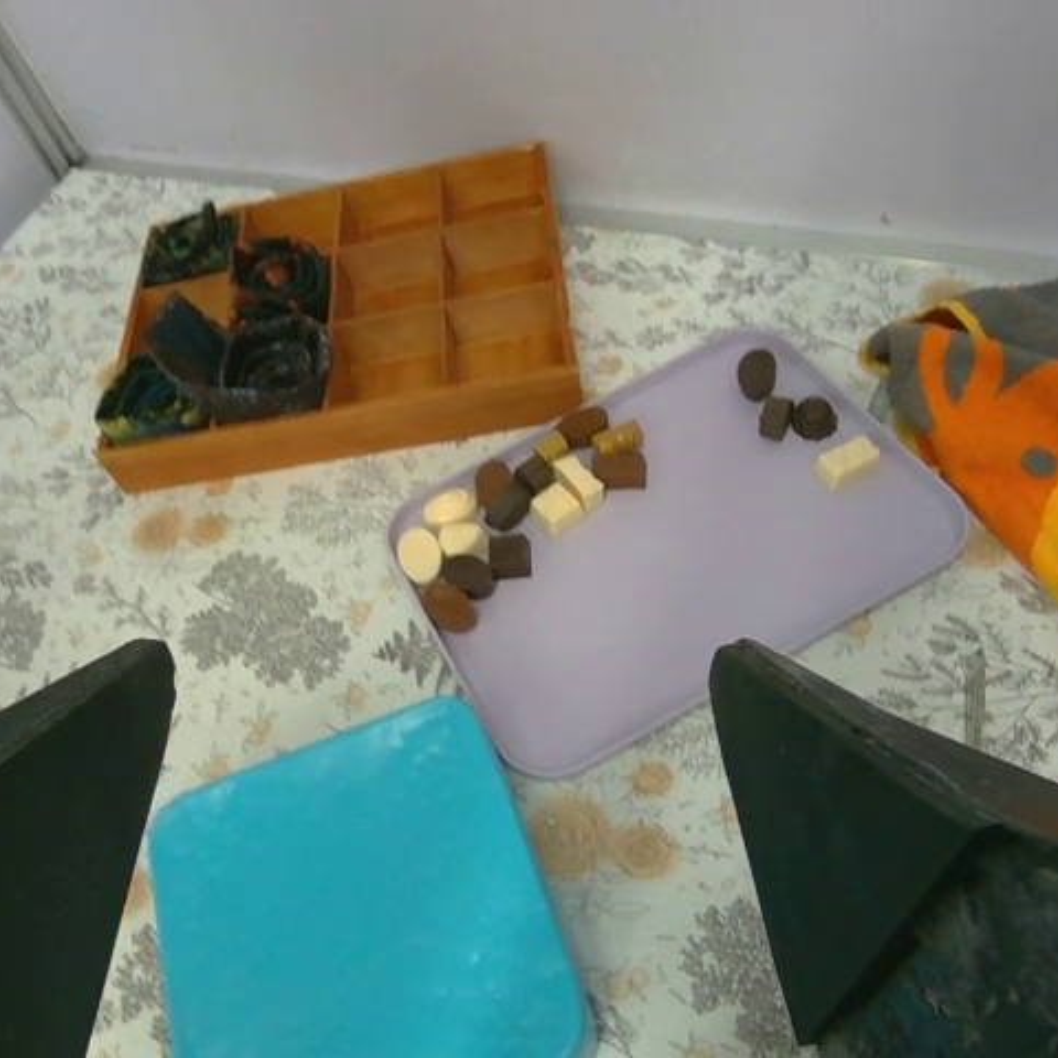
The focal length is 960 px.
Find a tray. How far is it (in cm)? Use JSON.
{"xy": [715, 560], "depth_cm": 57.4}
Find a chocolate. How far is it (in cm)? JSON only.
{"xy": [759, 362], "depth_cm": 62.8}
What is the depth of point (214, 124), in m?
0.900
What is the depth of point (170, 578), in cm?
66.3
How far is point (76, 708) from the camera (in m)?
0.110
